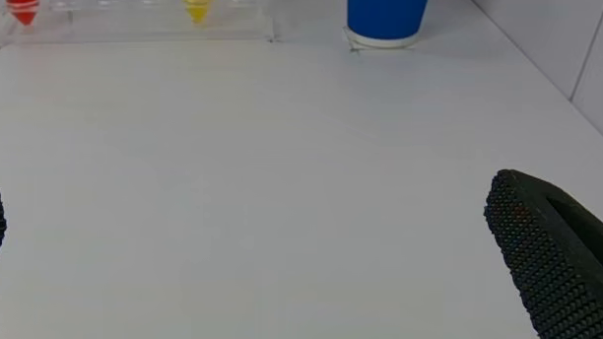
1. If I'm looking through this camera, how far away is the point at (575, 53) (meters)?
The point at (575, 53) sits about 0.470 m away.
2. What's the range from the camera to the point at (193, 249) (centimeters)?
Roughly 31.5 cm from the viewpoint.
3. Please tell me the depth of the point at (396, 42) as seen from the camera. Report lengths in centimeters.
About 53.6 cm from the camera.
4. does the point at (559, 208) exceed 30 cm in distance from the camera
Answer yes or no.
No.
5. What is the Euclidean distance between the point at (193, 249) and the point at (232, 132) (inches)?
Around 4.6 in.
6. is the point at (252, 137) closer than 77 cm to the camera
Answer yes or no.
Yes.
